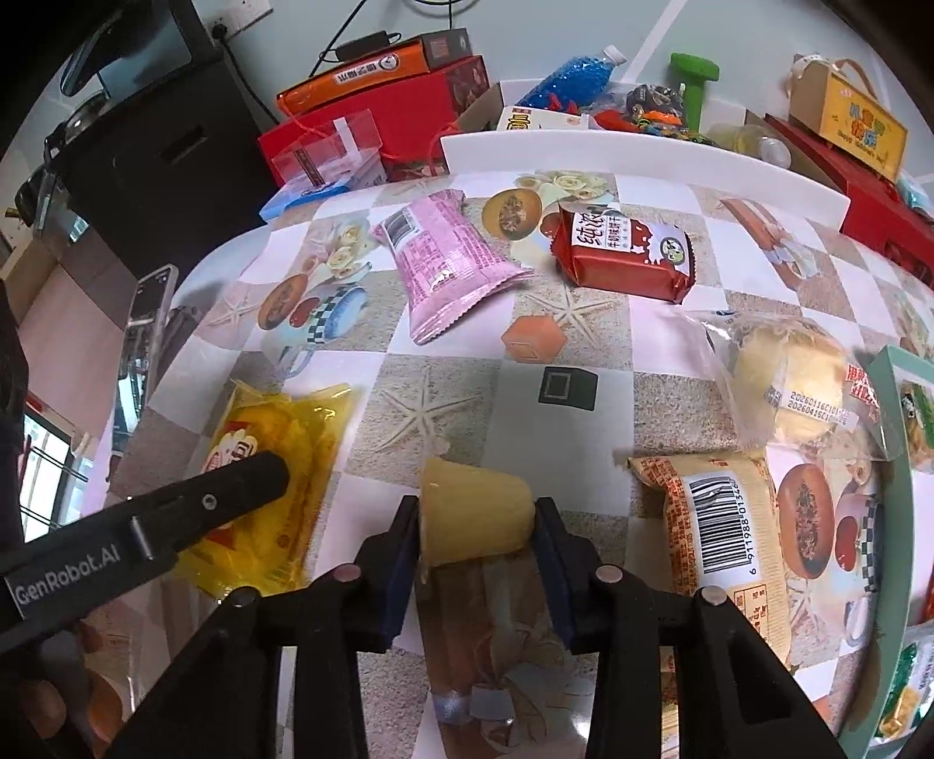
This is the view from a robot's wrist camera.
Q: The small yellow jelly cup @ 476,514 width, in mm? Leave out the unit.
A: 34
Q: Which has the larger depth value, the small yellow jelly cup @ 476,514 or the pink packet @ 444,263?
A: pink packet
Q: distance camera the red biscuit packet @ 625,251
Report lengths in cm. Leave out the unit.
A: 15.3
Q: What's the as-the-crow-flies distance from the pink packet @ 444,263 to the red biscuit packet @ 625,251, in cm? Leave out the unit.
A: 8.9
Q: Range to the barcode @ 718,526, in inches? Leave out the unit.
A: 3.4
